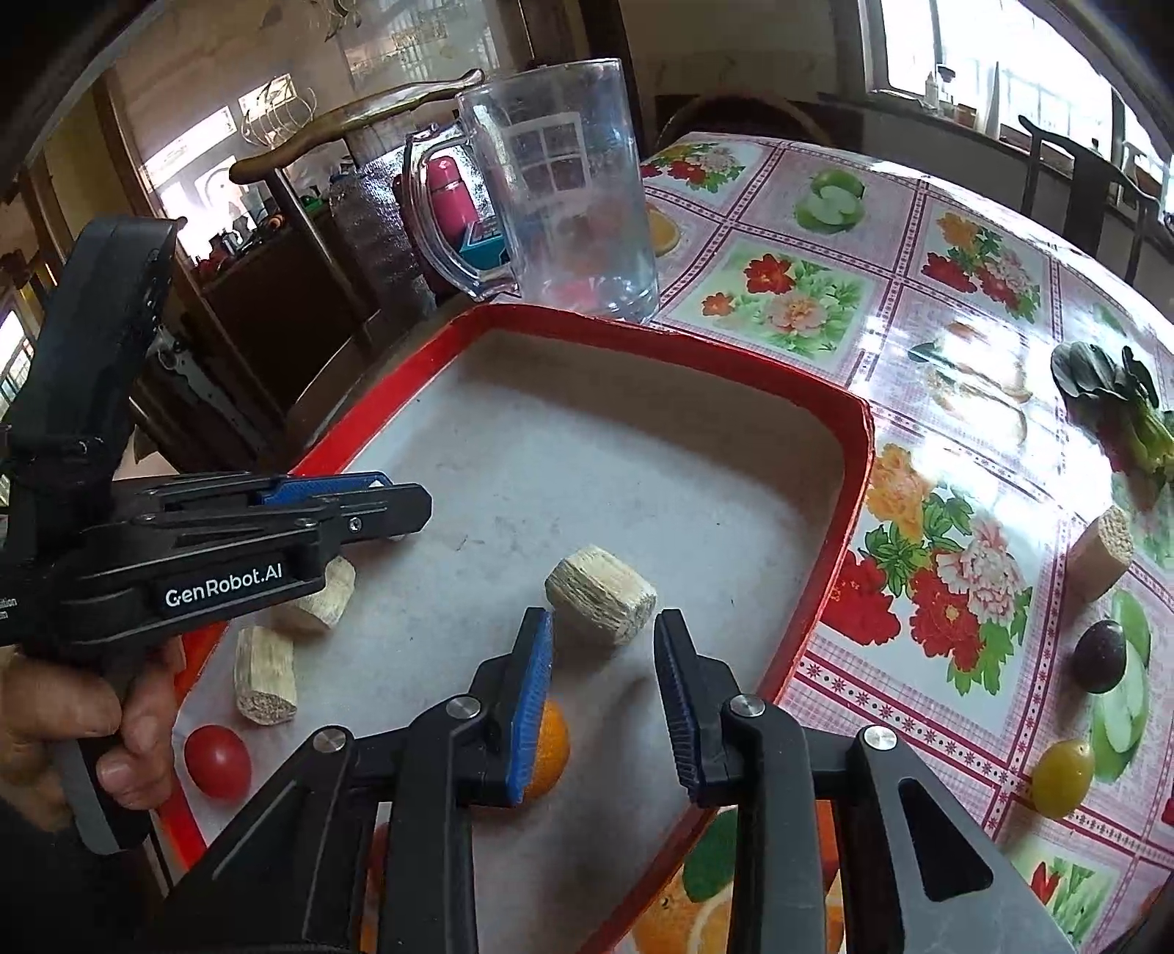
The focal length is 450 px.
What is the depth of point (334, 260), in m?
0.480
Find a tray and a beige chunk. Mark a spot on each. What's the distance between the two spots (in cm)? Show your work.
Tray: pixel (552, 432), depth ≈ 19.4 cm
Beige chunk: pixel (596, 594), depth ≈ 12.4 cm
Difference in the image plane ≈ 6.0 cm
Depth difference = 19.4 - 12.4 = 7.0 cm
Distance = √(difference in the image plane² + depth difference²) = √(6.0² + 7.0²) = 9.2 cm
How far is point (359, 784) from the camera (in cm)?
6.1
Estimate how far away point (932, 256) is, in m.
0.207
